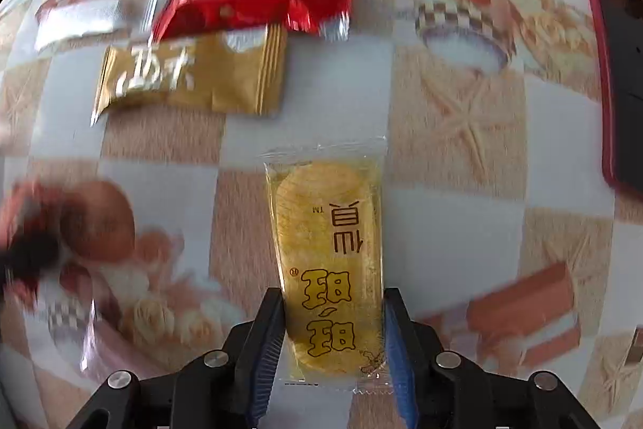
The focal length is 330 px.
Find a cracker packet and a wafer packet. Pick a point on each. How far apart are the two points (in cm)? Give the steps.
Cracker packet: at (329, 259), depth ≈ 10.7 cm
Wafer packet: at (196, 75), depth ≈ 12.9 cm
Offset across the image ≈ 9.7 cm
Depth offset = 12.9 - 10.7 = 2.2 cm
Distance = √(offset across the image² + depth offset²) = √(9.7² + 2.2²) = 9.9 cm
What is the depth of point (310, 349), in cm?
11.1
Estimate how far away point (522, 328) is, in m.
0.133
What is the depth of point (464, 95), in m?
0.133
